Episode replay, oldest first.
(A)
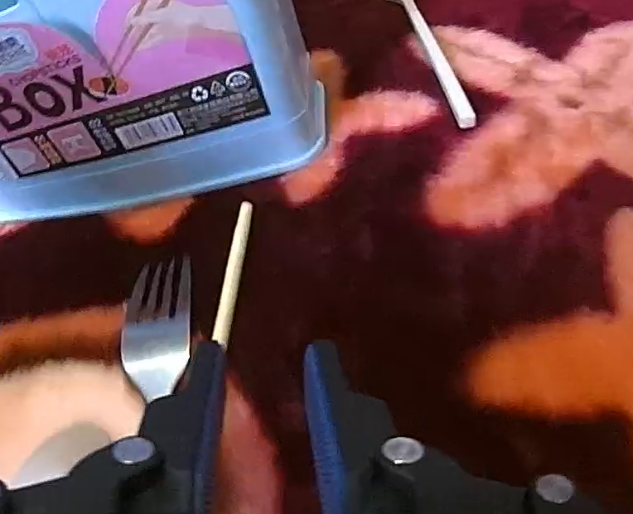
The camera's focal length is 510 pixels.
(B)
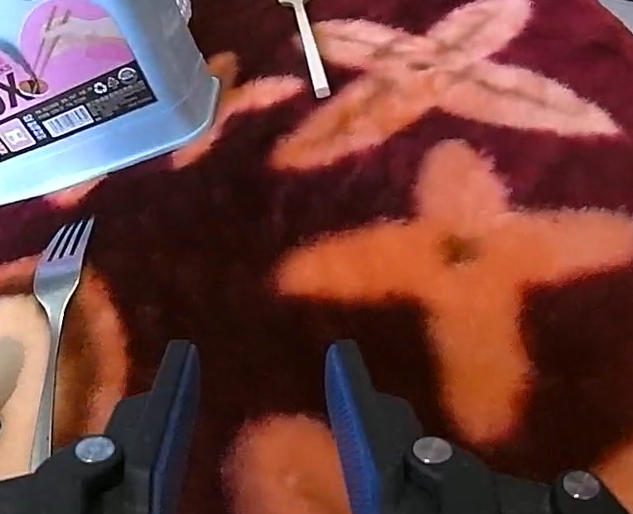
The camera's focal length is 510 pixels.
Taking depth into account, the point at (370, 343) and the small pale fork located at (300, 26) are 21 cm apart.
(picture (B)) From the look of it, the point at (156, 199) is 21 cm from the camera.
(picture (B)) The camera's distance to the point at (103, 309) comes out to 18 cm.
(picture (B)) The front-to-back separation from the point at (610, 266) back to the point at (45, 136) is 10 cm.
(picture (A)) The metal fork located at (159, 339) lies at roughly 16 cm from the camera.
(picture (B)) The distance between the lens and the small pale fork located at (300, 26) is 27 cm.
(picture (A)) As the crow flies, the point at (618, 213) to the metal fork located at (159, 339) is 16 cm.
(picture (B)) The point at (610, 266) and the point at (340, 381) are 9 cm apart.
